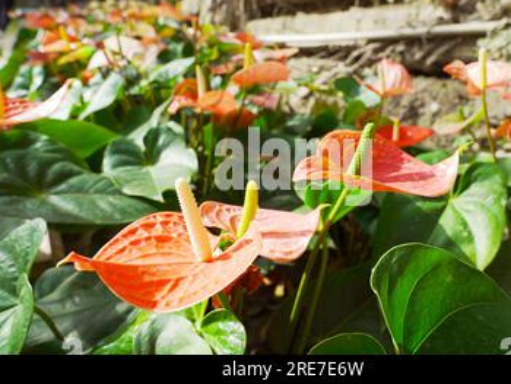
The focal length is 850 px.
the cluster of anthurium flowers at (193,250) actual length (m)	0.165
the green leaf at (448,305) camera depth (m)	0.593
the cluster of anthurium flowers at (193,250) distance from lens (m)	0.557
